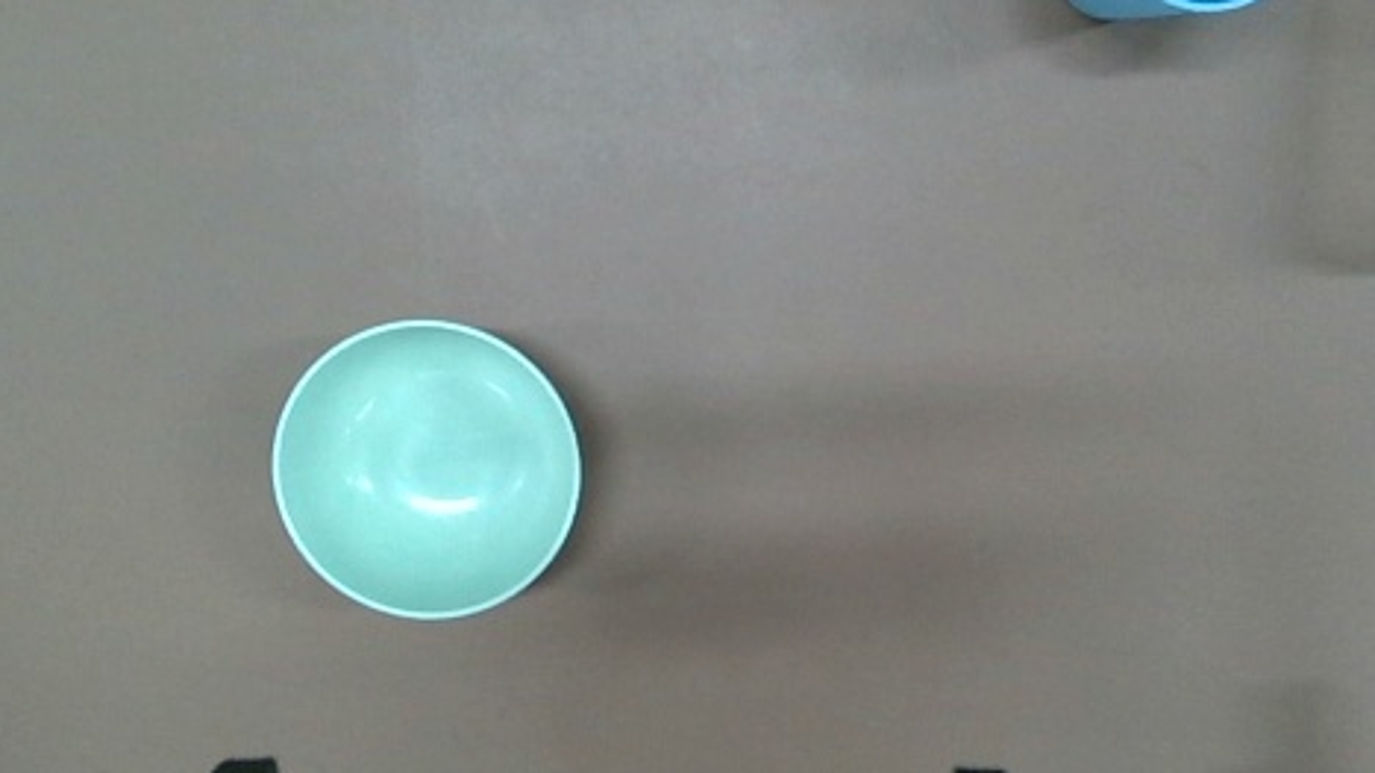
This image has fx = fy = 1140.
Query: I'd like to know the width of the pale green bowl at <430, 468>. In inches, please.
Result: About 5.5 inches, judging by the image.
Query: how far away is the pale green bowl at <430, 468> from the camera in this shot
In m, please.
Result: That's 0.549 metres.
